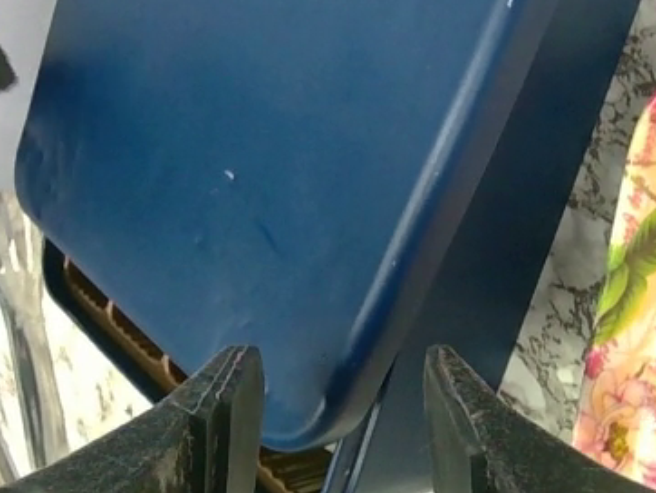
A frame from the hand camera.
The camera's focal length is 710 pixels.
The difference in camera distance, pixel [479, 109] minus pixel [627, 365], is -0.03 meters.
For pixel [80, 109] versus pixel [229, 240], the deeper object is pixel [80, 109].
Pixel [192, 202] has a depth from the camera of 0.20 meters.
